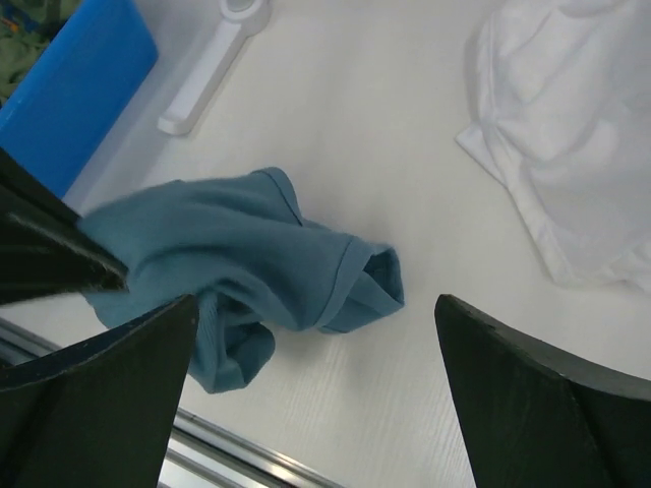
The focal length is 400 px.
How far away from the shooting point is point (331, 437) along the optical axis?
365mm

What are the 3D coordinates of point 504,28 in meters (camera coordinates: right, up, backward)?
(0.172, 0.211, -0.381)

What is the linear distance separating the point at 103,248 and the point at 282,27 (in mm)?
422

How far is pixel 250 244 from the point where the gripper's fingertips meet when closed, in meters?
0.08

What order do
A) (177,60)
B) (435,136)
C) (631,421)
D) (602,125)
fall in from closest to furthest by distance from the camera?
(631,421), (602,125), (435,136), (177,60)

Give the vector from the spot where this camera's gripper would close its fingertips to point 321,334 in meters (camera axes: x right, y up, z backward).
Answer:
(0.000, -0.065, -0.241)

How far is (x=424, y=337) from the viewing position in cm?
37.5

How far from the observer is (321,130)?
449 mm

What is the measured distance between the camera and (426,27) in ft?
1.52

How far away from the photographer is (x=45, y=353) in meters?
0.43

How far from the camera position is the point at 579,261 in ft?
1.10

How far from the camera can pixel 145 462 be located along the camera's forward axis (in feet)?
0.34

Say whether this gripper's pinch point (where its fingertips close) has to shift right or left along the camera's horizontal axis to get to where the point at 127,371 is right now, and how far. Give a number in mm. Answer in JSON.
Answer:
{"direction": "left", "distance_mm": 44}

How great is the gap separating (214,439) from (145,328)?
32.6 cm

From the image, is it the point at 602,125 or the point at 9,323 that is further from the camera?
the point at 9,323

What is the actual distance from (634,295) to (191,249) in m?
0.39

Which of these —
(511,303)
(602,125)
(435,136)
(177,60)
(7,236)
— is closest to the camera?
(7,236)

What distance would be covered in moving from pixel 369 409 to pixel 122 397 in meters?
0.31

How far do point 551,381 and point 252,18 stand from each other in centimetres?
52.1

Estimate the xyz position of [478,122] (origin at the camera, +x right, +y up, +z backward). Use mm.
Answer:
(159, 130, -412)

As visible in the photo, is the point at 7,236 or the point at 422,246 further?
the point at 422,246

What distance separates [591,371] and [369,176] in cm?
35.9

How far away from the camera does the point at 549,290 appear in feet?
1.21

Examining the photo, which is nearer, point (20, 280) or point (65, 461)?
point (65, 461)

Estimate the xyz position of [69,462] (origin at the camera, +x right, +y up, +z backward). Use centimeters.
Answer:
(-4.8, -4.0, -7.3)

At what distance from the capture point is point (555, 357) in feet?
0.29

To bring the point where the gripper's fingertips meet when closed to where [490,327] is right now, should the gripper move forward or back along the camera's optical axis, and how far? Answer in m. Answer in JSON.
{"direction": "back", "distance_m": 0.040}
